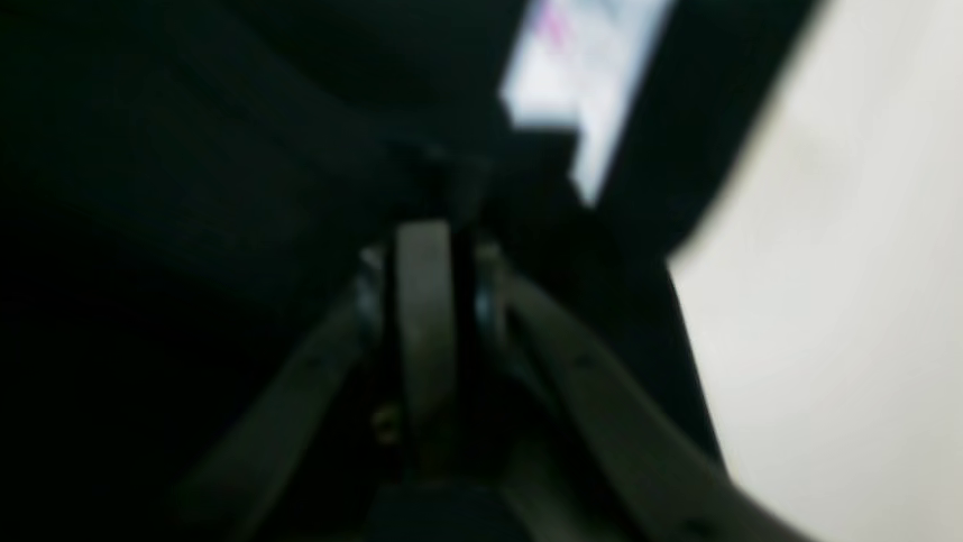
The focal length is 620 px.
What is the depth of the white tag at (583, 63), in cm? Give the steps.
Real size ≈ 3.9 cm
Edge pixels: (518, 39), (638, 84)
Size in pixels = √((638 - 518)² + (84 - 39)²) = 128 px
Depth = focal length · real size / size in pixels = 620 · 3.9 / 128 = 18.9 cm
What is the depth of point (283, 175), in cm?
16.2
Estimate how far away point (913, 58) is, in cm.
22.5
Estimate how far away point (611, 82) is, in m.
0.181
